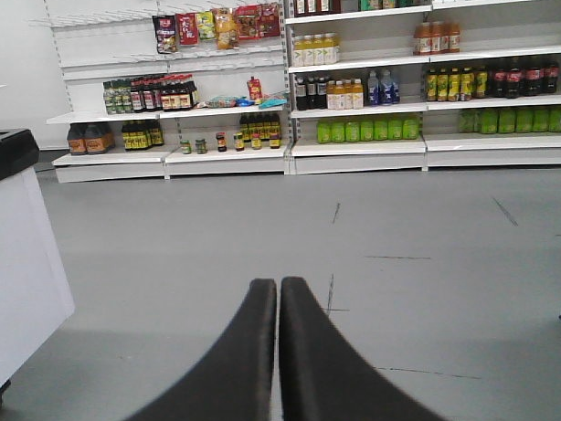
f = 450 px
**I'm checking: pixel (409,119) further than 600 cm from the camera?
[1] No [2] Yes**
1

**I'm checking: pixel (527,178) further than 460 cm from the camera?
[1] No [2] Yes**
1

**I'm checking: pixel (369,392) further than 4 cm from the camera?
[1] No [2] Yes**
2

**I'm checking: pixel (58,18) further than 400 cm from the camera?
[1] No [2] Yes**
1

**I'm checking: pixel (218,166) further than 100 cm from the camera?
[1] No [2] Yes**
2

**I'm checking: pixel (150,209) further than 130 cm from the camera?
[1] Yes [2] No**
1

